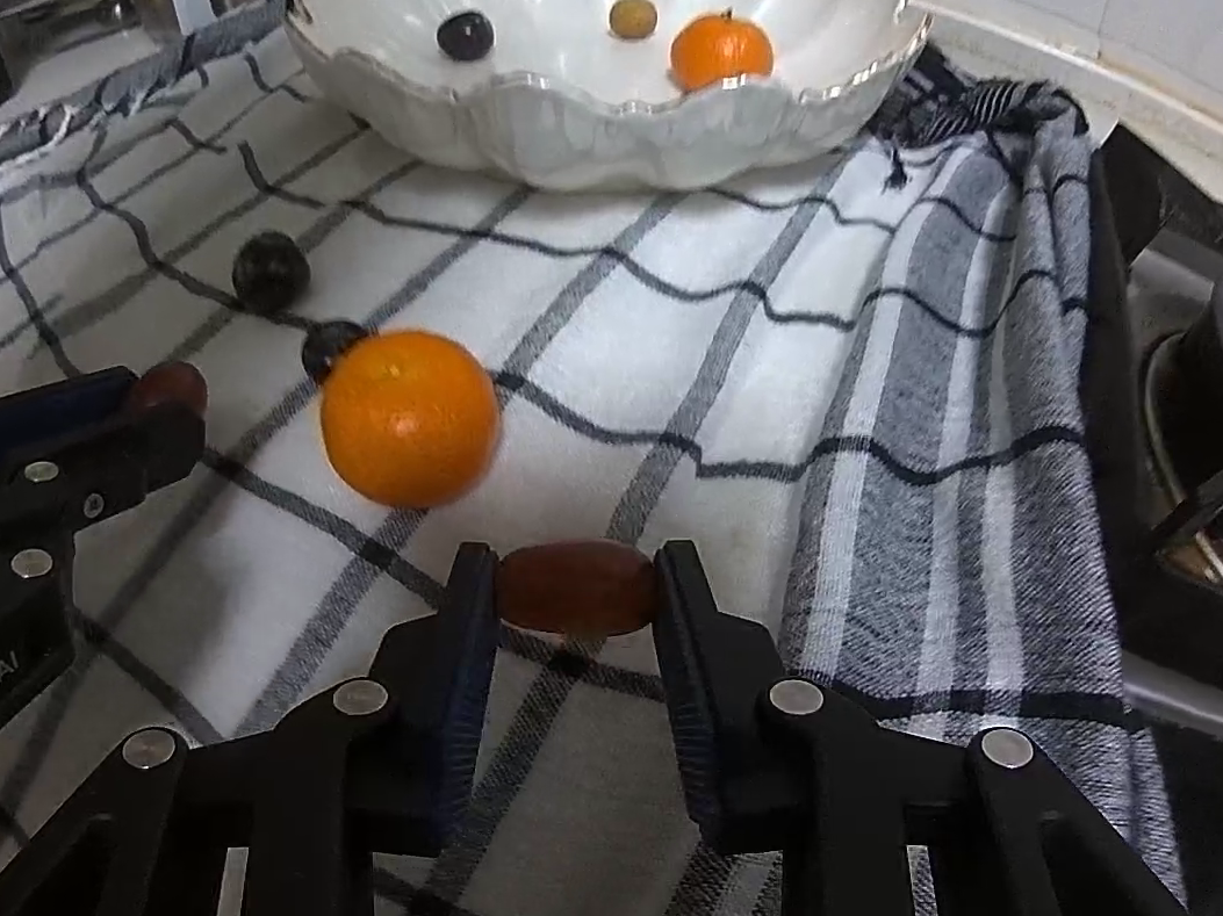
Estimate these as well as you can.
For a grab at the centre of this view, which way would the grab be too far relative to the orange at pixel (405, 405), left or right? right
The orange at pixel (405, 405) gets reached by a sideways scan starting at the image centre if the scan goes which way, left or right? left
